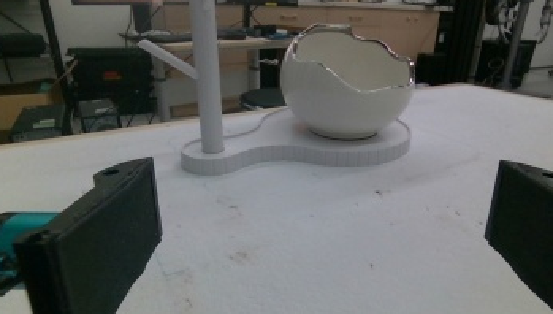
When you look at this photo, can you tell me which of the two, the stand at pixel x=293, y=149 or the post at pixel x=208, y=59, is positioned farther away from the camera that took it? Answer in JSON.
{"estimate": "stand"}

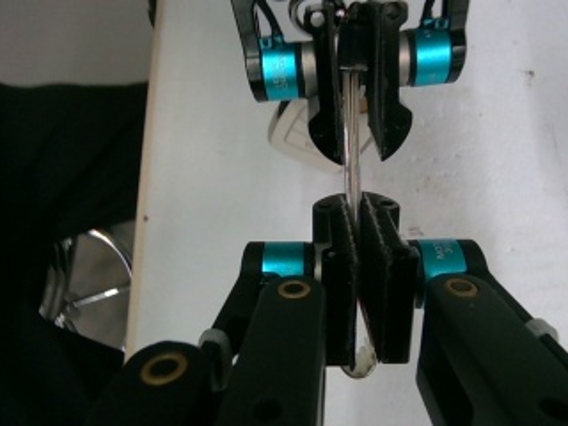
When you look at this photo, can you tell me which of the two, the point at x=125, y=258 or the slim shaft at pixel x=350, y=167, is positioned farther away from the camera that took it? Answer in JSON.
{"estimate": "point at x=125, y=258"}

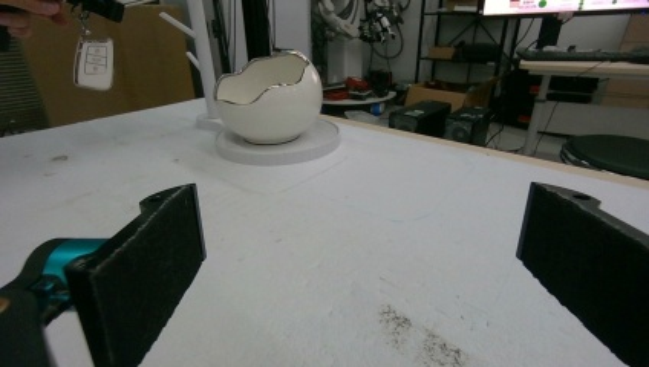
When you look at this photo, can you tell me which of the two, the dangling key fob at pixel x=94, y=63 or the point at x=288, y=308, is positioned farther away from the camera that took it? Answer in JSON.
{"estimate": "dangling key fob at pixel x=94, y=63"}

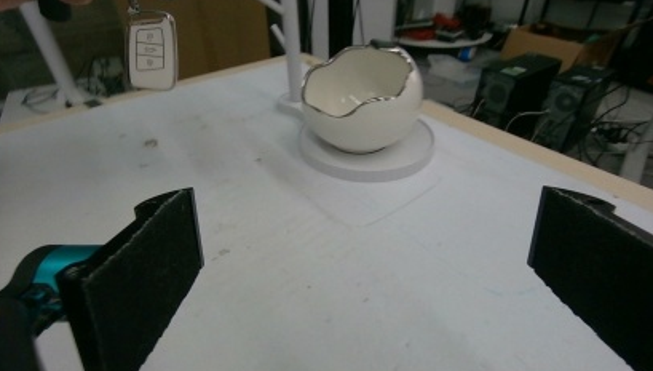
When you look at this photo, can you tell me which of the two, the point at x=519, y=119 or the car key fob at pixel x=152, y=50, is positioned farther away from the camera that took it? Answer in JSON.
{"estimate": "point at x=519, y=119"}

